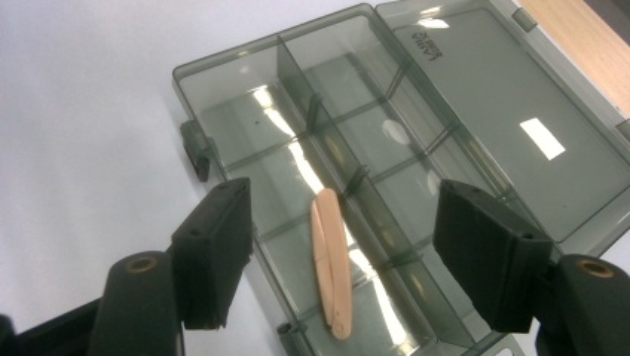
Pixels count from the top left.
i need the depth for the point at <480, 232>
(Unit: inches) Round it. About 3 inches.
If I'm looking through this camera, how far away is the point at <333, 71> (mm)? About 232 millimeters.
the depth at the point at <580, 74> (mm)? About 244 millimeters.
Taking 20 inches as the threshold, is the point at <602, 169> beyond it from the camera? No.
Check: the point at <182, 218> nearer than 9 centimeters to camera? No.
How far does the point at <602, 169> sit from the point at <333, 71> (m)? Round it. About 0.20 meters.
